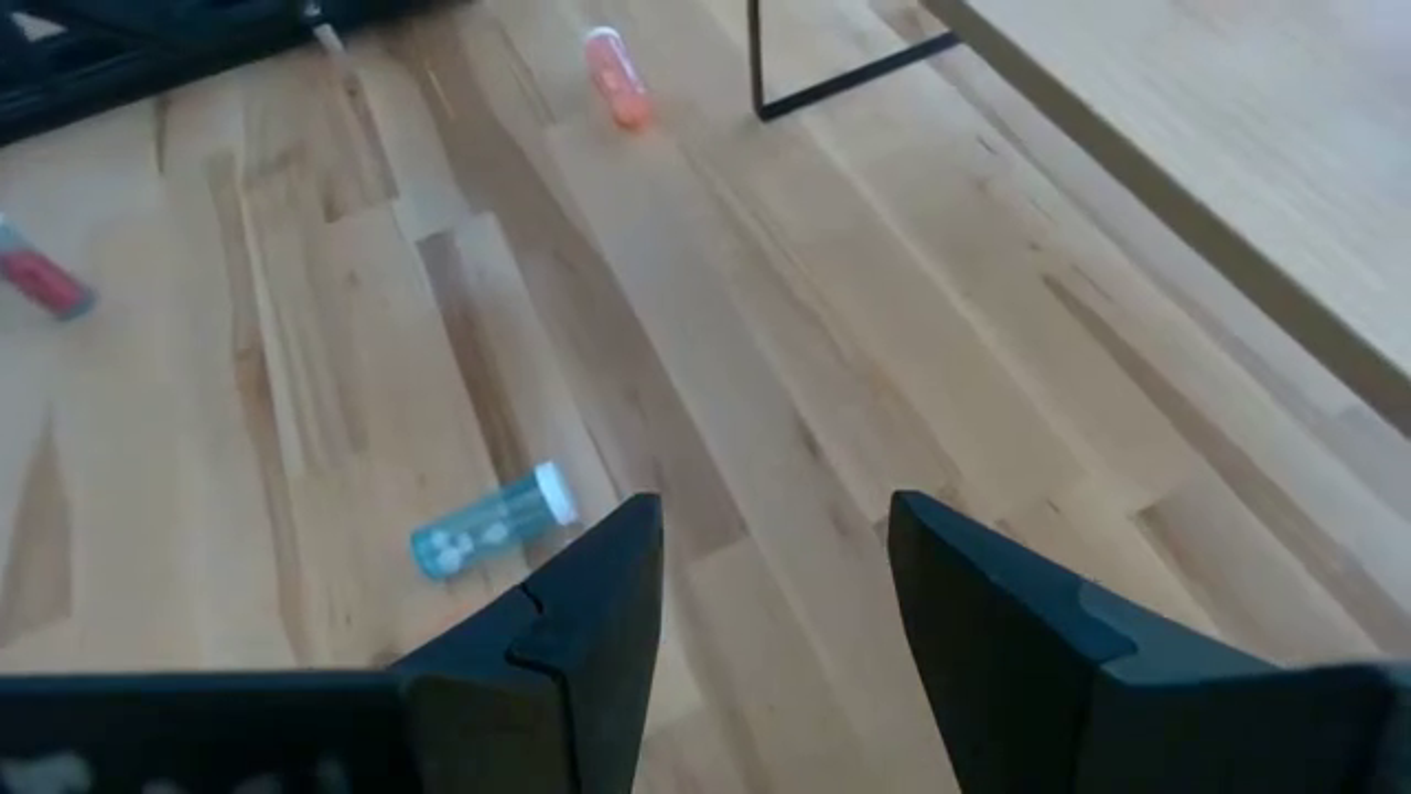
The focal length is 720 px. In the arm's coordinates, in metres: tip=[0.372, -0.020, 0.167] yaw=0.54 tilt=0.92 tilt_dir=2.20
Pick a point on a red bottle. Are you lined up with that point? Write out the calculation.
Red bottle: at (40, 279)
Where the gripper would land if it went straight down: (804, 703)
Offset right in the picture ≈ -0.373 m
Offset up in the picture ≈ 0.195 m
Picture right, in the arm's axes = (cos(yaw), sin(yaw)) = (cos(0.54), sin(0.54)) = (0.858, 0.514)
Picture up, in the arm's axes = (-sin(yaw), cos(yaw)) = (-0.514, 0.858)
Move = offset right × picture right + offset up × picture up = -0.373 × (0.858, 0.514) + 0.195 × (-0.514, 0.858) = (-0.420, -0.024) m
New position = tip + move = (0.372, -0.020) + (-0.420, -0.024) = (-0.048, -0.044) m
Length of the move = √((-0.420)² + (-0.024)²) = 0.421 m
Lined up (within 0.02 m)? 0.421 ≥ 0.02, so no
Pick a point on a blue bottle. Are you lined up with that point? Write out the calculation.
Blue bottle: at (490, 523)
Where the gripper would land if it went straight down: (804, 703)
Offset right in the picture ≈ -0.121 m
Offset up in the picture ≈ 0.066 m
Picture right, in the arm's axes = (cos(yaw), sin(yaw)) = (cos(0.54), sin(0.54)) = (0.858, 0.514)
Picture up, in the arm's axes = (-sin(yaw), cos(yaw)) = (-0.514, 0.858)
Move = offset right × picture right + offset up × picture up = -0.121 × (0.858, 0.514) + 0.066 × (-0.514, 0.858) = (-0.138, -0.006) m
New position = tip + move = (0.372, -0.020) + (-0.138, -0.006) = (0.234, -0.026) m
Length of the move = √((-0.138)² + (-0.006)²) = 0.138 m
Lined up (within 0.02 m)? 0.138 ≥ 0.02, so no
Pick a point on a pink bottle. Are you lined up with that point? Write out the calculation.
Pink bottle: at (614, 76)
Where the gripper would land if it went straight down: (804, 703)
Offset right in the picture ≈ -0.091 m
Offset up in the picture ≈ 0.337 m
Picture right, in the arm's axes = (cos(yaw), sin(yaw)) = (cos(0.54), sin(0.54)) = (0.858, 0.514)
Picture up, in the arm's axes = (-sin(yaw), cos(yaw)) = (-0.514, 0.858)
Move = offset right × picture right + offset up × picture up = -0.091 × (0.858, 0.514) + 0.337 × (-0.514, 0.858) = (-0.251, 0.242) m
New position = tip + move = (0.372, -0.020) + (-0.251, 0.242) = (0.121, 0.222) m
Length of the move = √((-0.251)² + 0.242²) = 0.349 m
Lined up (within 0.02 m)? 0.349 ≥ 0.02, so no
